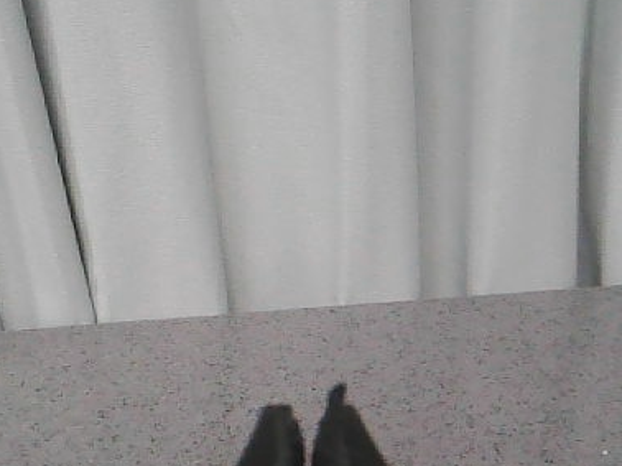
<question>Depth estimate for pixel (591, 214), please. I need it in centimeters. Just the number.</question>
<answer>67.4</answer>
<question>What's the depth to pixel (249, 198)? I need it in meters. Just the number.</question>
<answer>0.645</answer>
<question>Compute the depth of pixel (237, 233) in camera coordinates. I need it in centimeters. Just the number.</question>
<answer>65.7</answer>
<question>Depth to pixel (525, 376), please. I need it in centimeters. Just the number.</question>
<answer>56.5</answer>
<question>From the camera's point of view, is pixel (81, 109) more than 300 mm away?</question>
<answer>yes</answer>
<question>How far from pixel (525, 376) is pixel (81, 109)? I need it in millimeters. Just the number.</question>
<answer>360</answer>
